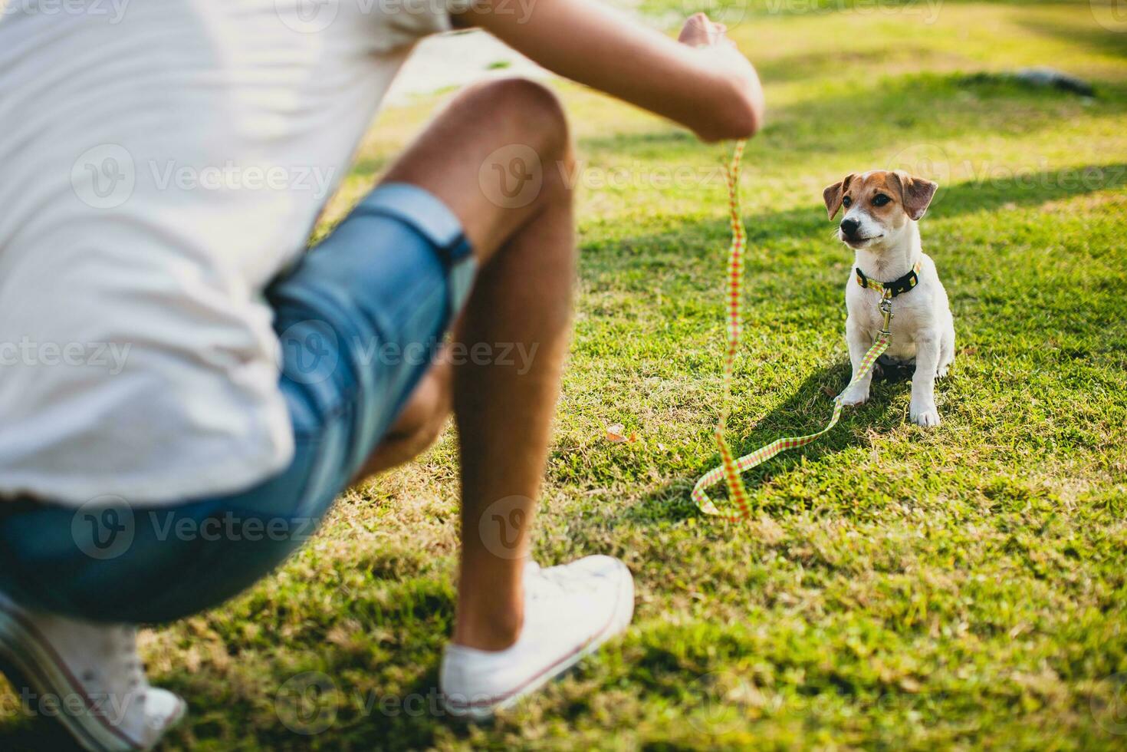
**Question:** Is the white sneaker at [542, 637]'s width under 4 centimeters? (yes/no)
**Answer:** no

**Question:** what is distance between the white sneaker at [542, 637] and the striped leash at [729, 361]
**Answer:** ~38.6 centimeters

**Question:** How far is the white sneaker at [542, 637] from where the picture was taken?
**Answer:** ~100.2 centimeters

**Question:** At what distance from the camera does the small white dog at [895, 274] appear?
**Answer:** ~160.7 centimeters

